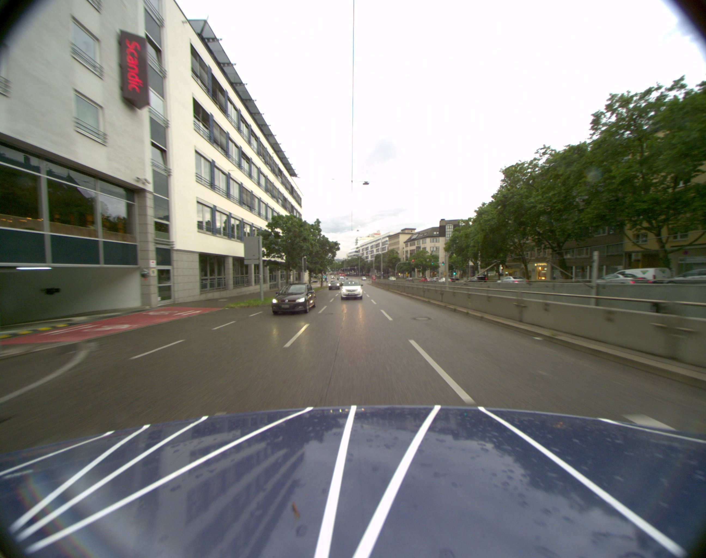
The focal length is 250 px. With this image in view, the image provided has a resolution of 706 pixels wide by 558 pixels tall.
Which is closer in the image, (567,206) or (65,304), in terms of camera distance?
(65,304)

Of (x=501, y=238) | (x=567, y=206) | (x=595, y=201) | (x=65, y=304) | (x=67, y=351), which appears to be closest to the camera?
(x=67, y=351)

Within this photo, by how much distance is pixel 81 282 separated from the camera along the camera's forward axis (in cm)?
1339

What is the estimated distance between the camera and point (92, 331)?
8.57 metres

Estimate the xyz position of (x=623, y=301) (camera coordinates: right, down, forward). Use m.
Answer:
(13.87, 1.02, 12.79)

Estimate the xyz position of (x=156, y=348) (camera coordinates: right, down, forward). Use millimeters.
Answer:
(-5190, 1752, 6497)

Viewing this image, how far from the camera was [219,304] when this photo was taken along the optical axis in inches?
635

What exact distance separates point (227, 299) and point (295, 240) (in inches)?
283

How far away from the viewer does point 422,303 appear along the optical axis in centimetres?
1557

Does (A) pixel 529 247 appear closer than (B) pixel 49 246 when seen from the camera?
No

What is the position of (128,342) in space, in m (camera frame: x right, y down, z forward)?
(-6.37, 1.72, 6.99)

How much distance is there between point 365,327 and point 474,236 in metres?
51.5

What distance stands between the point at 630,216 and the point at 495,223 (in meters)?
15.4

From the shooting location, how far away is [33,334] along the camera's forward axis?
8.27m

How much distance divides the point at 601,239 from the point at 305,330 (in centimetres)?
4727

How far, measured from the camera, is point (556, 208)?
2994 centimetres

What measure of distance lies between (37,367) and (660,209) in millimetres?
35141

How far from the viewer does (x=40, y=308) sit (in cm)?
1346

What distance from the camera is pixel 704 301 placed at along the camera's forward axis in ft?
32.1

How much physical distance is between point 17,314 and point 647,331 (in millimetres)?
25083

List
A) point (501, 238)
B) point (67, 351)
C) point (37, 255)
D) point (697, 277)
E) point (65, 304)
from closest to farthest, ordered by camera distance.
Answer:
point (67, 351) → point (37, 255) → point (65, 304) → point (697, 277) → point (501, 238)

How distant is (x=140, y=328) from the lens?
885 centimetres

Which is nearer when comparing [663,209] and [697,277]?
[697,277]
